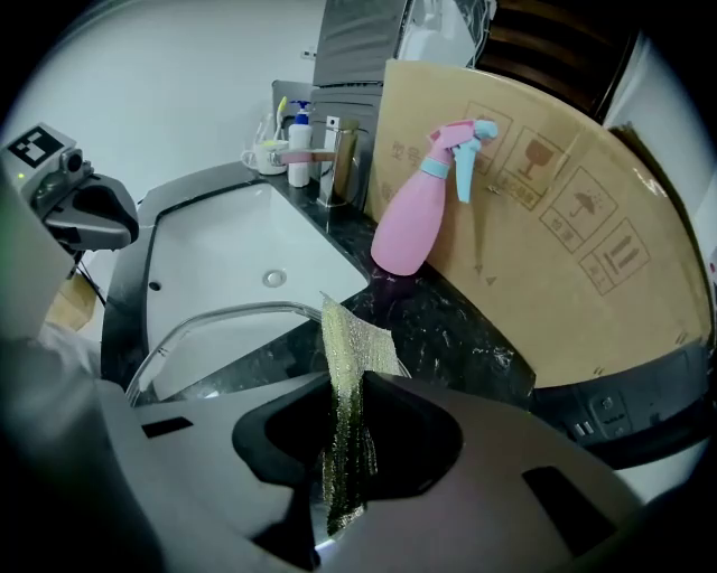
Determine whether the surface at 459,332 is positioned at a distance of less than 10 cm from the camera. (Y/N) N
From where the camera stands, is the surface at 269,353 or the surface at 332,132 closer? Answer in a sentence. Pretty sure it's the surface at 269,353.
How far away does the surface at 220,261 sit from the point where this was shot? Report lengths in cm. Tell me briefly. Maybe 22.7 cm.
